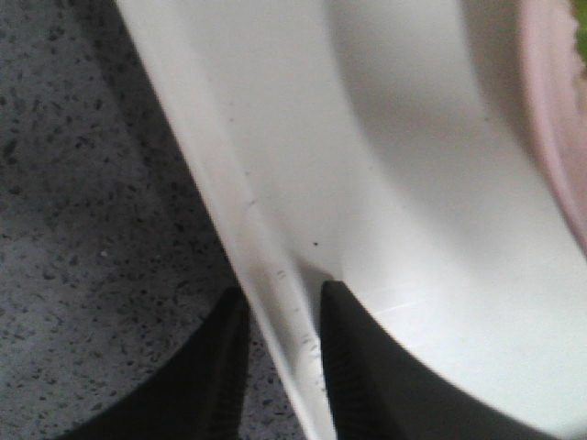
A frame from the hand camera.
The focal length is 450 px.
[INFO] the spot at pixel (27, 131) distance from viewpoint: 104 millimetres
[INFO] depth to the spot at pixel (446, 110): 109 millimetres
[INFO] sensor-to-spot at pixel (112, 91) distance: 103 millimetres
[INFO] true distance the spot at pixel (30, 335) to the spot at pixel (112, 91): 68 millimetres
[INFO] camera range to the spot at pixel (156, 76): 102 millimetres
[INFO] the spot at pixel (281, 241) camera range: 116 millimetres
